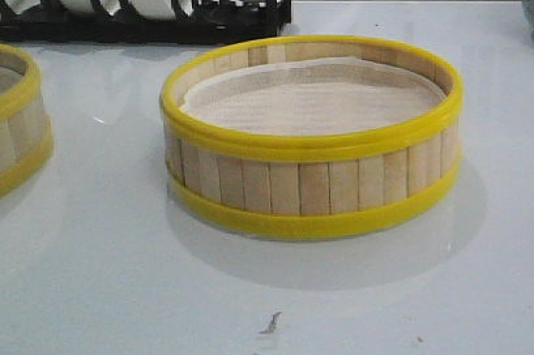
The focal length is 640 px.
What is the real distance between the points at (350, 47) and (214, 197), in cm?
21.9
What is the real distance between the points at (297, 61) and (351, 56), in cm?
4.9
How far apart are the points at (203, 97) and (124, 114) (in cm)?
11.8
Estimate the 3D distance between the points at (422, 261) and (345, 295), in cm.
5.5
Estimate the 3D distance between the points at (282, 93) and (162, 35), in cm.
27.9
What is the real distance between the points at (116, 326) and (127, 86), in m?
0.369
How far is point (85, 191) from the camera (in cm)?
46.7
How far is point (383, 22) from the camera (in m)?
0.879
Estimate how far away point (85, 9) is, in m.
0.775
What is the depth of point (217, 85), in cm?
53.4
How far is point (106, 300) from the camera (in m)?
0.356
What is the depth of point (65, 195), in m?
0.460
